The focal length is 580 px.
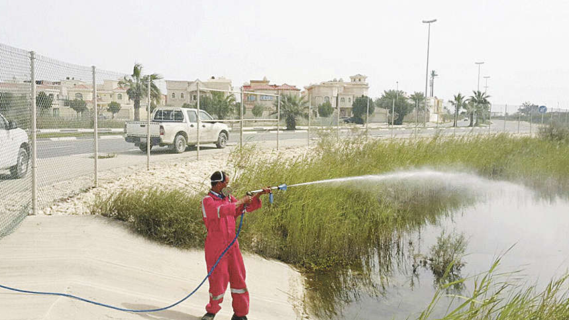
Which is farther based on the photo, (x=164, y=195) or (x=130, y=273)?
(x=164, y=195)

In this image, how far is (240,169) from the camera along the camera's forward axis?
14.1 metres

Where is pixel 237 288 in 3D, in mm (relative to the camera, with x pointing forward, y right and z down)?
(6013, -487, 1331)

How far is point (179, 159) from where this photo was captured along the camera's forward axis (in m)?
16.9

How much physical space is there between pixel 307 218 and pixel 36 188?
4704 mm

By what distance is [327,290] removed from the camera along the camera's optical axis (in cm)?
950

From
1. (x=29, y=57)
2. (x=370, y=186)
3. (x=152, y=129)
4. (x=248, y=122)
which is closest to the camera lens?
(x=29, y=57)

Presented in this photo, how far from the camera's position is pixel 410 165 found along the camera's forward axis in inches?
649

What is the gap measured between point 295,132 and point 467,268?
18988 mm

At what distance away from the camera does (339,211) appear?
38.3ft

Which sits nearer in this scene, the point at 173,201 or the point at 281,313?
the point at 281,313

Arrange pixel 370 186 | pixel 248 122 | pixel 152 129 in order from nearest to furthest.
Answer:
pixel 370 186, pixel 152 129, pixel 248 122

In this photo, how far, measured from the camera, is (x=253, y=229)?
404 inches

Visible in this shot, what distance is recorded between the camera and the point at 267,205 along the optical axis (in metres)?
11.2

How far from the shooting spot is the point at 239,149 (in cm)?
1510

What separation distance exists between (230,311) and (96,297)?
162 centimetres

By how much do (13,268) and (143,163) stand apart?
27.7 ft

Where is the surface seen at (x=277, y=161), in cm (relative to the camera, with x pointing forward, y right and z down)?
(1293, -16, 3)

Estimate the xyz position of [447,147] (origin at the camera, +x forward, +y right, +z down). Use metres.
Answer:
(19.98, 5.60, -0.43)

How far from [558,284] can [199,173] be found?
32.1ft

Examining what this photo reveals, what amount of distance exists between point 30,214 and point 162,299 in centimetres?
352

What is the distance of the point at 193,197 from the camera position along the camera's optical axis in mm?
9824

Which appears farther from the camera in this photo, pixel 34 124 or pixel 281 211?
pixel 281 211
